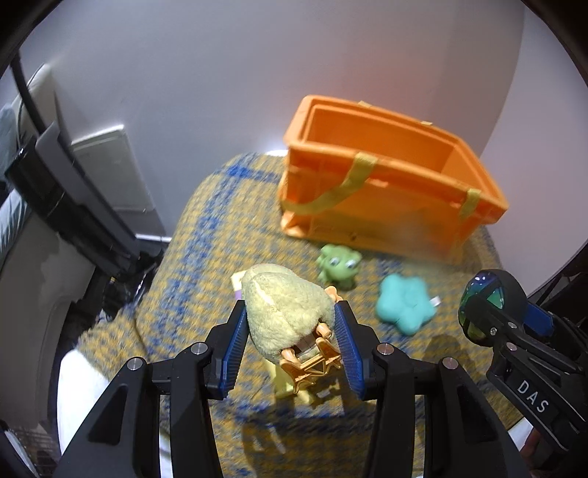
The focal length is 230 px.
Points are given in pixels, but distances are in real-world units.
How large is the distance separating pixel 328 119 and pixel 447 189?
22.5 centimetres

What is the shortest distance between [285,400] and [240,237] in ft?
0.678

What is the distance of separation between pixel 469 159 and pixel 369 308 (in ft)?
0.998

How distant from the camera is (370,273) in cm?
28.2

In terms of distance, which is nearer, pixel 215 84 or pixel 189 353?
pixel 189 353

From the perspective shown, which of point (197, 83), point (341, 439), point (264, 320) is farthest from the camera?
point (197, 83)

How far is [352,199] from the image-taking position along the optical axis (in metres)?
0.248

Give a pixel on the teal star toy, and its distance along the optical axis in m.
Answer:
(404, 305), 0.240 m

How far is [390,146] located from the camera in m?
0.334

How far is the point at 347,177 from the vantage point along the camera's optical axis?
0.220m

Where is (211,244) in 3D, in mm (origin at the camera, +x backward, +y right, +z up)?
(-281, -106, 7)

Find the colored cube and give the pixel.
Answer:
(237, 288)

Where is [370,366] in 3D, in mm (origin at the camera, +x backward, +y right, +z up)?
(-69, 28, -41)

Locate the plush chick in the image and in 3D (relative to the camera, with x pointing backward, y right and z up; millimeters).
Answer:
[283, 313], at (-109, -5, -31)

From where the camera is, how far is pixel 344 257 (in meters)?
0.253

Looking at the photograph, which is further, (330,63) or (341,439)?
(330,63)

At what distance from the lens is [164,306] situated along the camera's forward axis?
219 millimetres

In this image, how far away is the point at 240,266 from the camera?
27.1cm

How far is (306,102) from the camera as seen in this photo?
11.36 inches

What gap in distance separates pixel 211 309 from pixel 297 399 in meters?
0.131
